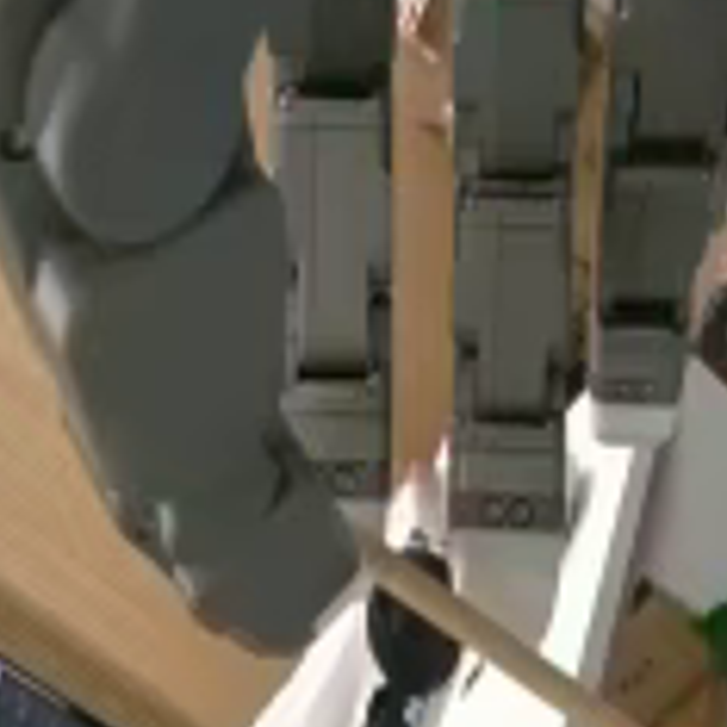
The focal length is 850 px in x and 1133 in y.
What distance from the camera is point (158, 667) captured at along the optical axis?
2298 millimetres

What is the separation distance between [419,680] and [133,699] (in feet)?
5.665

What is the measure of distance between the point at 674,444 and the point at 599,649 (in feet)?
0.551

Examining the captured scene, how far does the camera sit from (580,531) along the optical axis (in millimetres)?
655

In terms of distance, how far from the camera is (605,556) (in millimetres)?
583

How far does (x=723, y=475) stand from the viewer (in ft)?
2.172

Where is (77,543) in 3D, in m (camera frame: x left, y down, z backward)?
(0.772, 0.373, -2.394)

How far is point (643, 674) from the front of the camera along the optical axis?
1990mm

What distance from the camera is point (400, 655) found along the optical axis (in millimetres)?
851

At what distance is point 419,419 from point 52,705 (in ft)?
7.849

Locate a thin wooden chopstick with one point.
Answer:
(549,692)

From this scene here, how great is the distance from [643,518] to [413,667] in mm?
306

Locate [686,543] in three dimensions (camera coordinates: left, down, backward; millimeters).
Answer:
(-253, 106, -640)

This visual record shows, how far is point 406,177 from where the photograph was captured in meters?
3.436

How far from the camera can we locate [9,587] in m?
2.362
